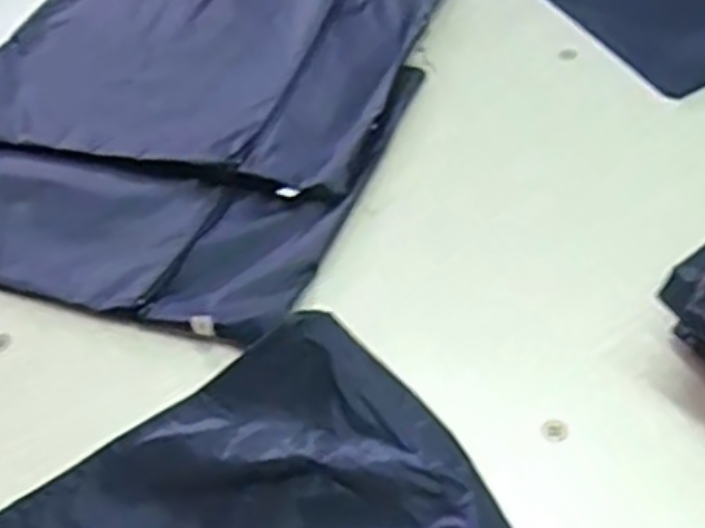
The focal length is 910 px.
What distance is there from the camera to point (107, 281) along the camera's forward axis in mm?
572

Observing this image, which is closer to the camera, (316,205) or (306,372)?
(306,372)

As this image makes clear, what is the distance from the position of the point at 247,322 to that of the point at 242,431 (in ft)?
0.237

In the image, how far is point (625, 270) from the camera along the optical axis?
1.752ft

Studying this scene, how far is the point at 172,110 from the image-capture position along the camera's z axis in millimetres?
671

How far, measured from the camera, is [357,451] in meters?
0.444

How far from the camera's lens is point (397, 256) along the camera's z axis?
549mm

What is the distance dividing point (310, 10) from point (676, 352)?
16.37 inches

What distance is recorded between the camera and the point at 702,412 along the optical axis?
18.29 inches

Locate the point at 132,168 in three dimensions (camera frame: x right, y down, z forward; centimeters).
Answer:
(-15.0, -6.6, 62.8)

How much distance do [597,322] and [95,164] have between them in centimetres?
35.8

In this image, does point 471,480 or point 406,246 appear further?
point 406,246

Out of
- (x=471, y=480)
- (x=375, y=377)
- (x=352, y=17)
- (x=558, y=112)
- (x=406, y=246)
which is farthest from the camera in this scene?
(x=352, y=17)

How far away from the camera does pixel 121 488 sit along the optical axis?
46.7 cm

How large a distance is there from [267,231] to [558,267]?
183 mm

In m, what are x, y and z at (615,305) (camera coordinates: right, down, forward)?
(0.152, 0.024, 0.517)

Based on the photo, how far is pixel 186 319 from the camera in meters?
0.529

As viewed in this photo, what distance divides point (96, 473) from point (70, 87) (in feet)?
1.120

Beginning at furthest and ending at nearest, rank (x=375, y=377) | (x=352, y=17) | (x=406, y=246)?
(x=352, y=17), (x=406, y=246), (x=375, y=377)

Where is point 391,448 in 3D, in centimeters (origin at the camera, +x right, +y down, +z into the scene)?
(1.9, 8.8, 44.1)

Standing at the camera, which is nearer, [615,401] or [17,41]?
[615,401]

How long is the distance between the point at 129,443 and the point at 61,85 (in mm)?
339

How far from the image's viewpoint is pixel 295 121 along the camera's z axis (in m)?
0.649
